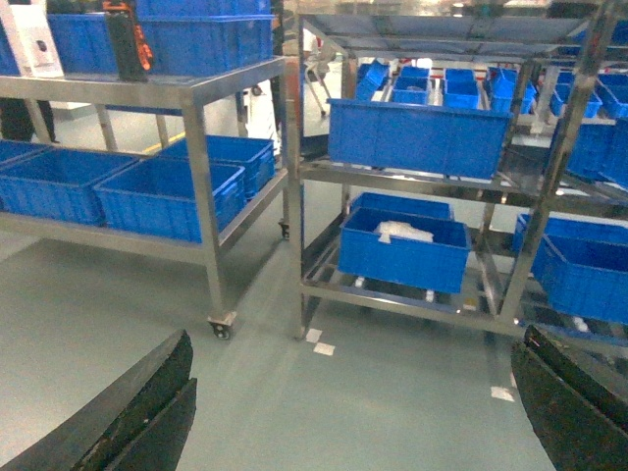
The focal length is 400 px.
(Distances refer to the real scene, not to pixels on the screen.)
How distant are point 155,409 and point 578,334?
1.353 metres

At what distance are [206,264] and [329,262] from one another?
1.593 ft

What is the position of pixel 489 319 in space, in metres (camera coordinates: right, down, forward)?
(0.496, 0.224, 1.197)

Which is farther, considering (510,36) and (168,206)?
(168,206)

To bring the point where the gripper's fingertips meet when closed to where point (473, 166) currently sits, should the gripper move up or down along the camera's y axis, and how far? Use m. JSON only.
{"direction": "up", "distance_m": 0.232}

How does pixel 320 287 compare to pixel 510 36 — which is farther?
pixel 320 287

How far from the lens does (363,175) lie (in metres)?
1.082

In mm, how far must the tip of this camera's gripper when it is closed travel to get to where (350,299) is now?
1226

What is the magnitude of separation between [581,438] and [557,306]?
135.6 cm

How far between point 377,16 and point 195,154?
0.588m

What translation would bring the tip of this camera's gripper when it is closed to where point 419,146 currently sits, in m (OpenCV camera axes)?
(0.246, -0.288, 0.968)

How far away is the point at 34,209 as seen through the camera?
1.457 m

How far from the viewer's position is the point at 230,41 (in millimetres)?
1273

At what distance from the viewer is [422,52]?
1.341 m

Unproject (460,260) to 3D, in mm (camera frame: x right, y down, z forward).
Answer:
(428, 48, 1251)

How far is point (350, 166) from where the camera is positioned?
3.792 feet

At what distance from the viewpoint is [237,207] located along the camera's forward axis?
4.875ft

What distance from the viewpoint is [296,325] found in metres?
1.436

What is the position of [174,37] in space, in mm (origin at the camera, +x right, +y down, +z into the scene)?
(-476, -659, 1252)

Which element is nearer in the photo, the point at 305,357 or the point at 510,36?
the point at 510,36

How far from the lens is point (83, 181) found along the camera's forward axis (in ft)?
5.697

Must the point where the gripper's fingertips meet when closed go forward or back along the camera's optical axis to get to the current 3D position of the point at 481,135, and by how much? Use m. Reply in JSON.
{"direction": "forward", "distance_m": 0.916}

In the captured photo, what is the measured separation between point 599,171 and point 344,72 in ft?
3.365

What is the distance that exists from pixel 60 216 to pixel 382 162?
46.20 inches

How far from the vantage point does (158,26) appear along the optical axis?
124.8 centimetres
